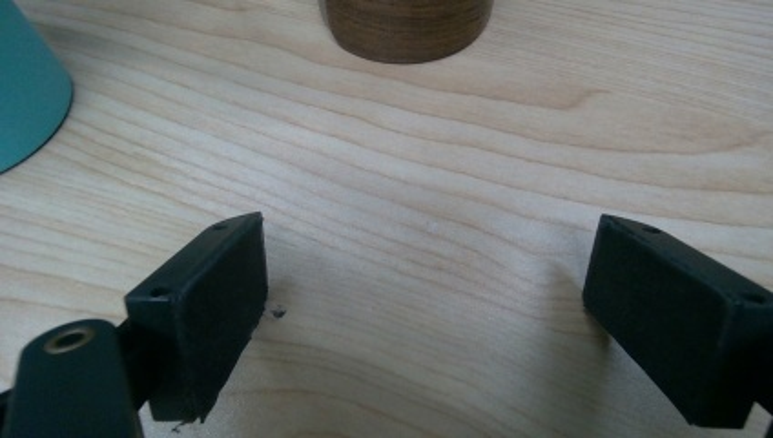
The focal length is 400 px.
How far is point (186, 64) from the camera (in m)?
0.14
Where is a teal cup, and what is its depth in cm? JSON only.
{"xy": [26, 93], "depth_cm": 11.6}
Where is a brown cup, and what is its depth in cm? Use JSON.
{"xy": [407, 28], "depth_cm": 12.7}
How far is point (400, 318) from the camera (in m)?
0.10
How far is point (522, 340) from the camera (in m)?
0.10
